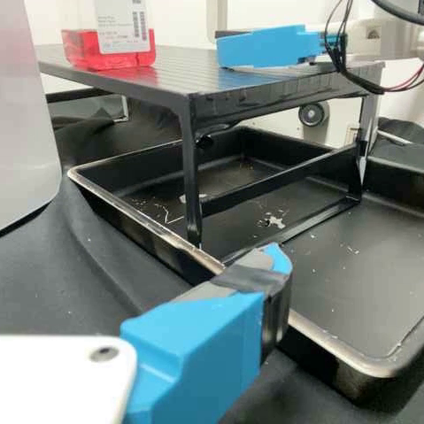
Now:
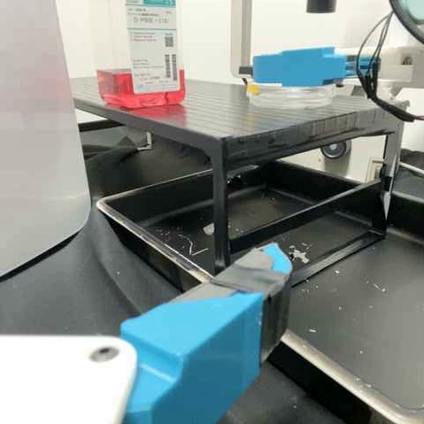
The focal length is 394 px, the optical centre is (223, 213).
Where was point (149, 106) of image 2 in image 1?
[117, 68]
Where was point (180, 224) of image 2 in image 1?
[156, 194]
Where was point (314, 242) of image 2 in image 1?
[290, 208]
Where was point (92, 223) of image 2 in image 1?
[63, 193]
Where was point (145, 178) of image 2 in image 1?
[121, 149]
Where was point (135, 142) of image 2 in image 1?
[112, 114]
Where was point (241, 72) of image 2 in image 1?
[217, 36]
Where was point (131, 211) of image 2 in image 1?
[105, 181]
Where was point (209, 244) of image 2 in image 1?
[183, 210]
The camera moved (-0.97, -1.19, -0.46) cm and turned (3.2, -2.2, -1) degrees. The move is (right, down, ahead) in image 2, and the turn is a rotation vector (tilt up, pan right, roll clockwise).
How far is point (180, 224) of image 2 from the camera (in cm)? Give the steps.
Same point in image 1: (156, 194)
Lens distortion: small
With the camera's turn undone = (156, 194) rotated by (-3.2, 2.2, 1) degrees = (172, 215)
Parallax in y = 215 - 224 = -9 px, too small to triangulate
Depth by eye: about 49.8 cm
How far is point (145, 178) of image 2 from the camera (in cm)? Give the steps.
Same point in image 1: (121, 149)
Lens distortion: small
With the camera's turn undone = (121, 149) rotated by (-3.2, 2.2, 1) degrees = (139, 170)
Parallax in y = 170 - 178 = -8 px, too small to triangulate
Depth by eye: about 68.7 cm
